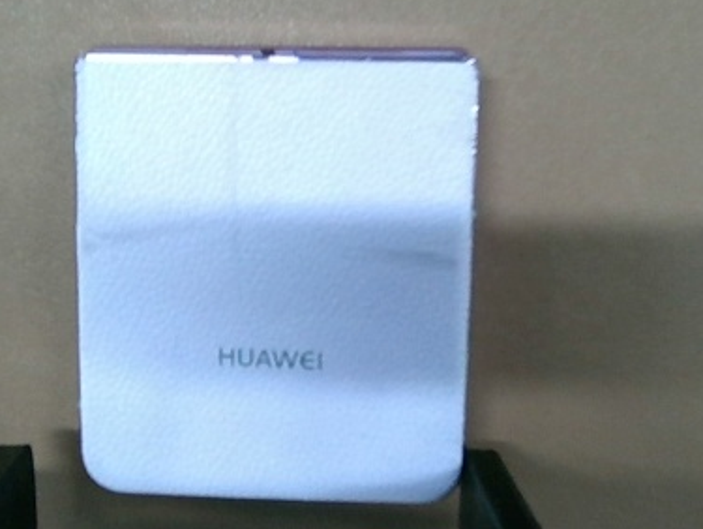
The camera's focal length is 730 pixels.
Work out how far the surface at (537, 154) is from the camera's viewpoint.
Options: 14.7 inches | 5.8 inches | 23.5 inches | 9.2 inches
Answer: 5.8 inches
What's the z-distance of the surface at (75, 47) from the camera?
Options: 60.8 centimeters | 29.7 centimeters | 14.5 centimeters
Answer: 14.5 centimeters
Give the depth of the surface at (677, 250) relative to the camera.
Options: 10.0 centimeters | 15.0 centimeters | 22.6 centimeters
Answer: 15.0 centimeters
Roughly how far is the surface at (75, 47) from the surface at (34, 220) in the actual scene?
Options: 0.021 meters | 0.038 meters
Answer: 0.038 meters
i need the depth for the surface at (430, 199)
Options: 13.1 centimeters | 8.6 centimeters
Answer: 13.1 centimeters
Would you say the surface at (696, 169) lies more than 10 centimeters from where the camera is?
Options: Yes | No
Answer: Yes
